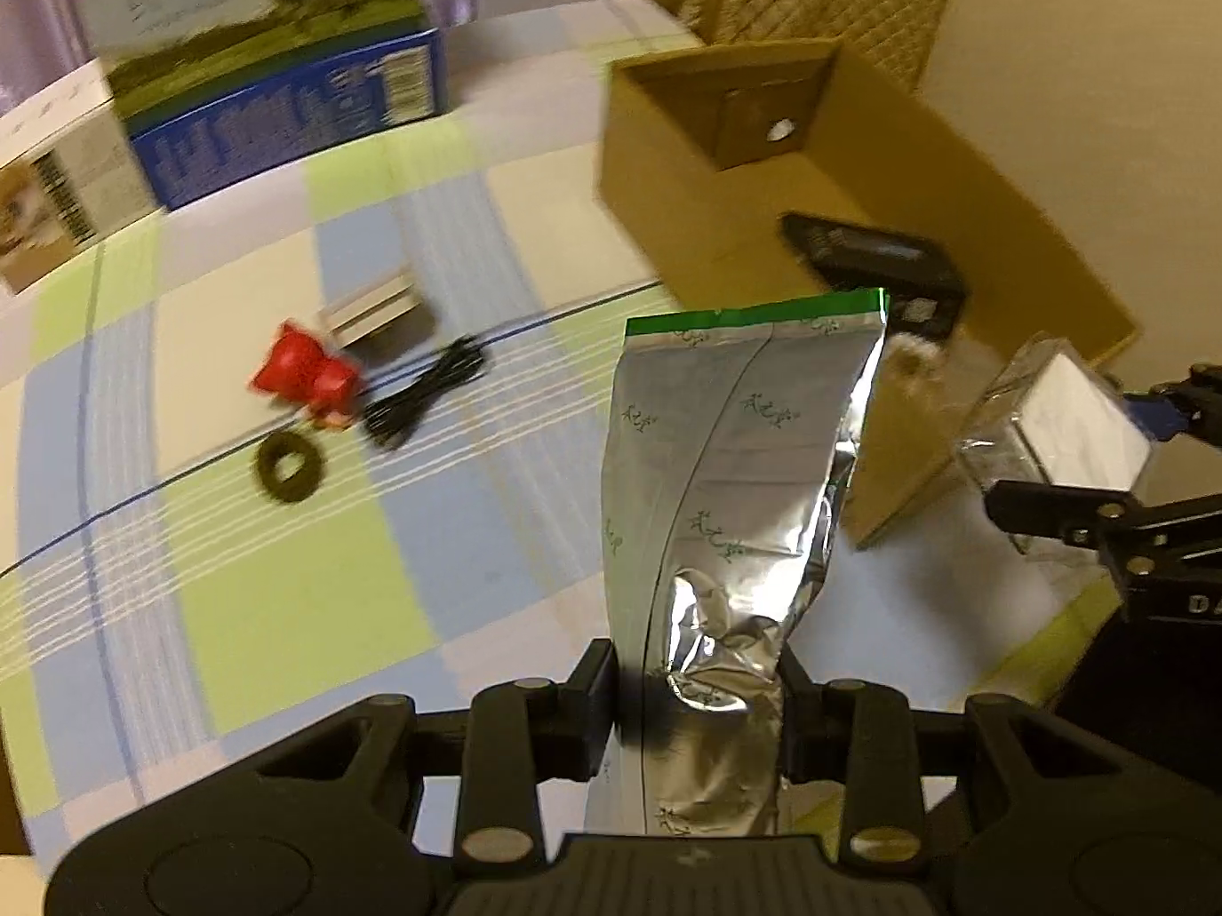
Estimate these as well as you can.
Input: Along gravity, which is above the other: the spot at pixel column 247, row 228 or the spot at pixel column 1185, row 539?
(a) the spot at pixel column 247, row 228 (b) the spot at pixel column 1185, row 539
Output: (b) the spot at pixel column 1185, row 539
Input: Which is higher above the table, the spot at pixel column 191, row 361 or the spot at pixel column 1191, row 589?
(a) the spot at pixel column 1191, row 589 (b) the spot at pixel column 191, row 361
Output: (a) the spot at pixel column 1191, row 589
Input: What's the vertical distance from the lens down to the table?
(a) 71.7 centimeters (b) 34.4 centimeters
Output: (b) 34.4 centimeters
